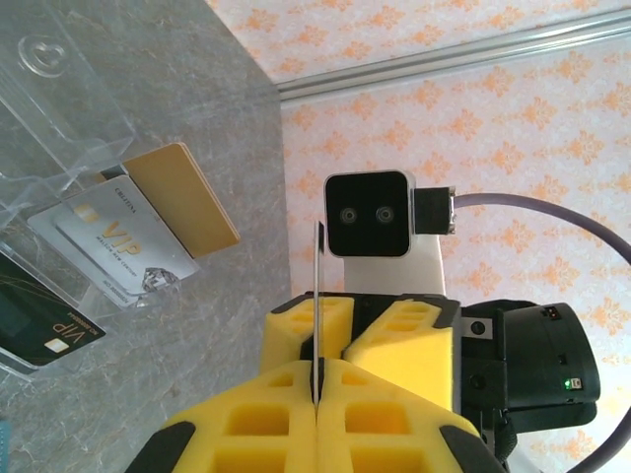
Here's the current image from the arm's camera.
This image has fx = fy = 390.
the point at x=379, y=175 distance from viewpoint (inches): 7.3
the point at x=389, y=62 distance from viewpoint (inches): 29.0
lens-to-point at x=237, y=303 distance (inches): 20.3
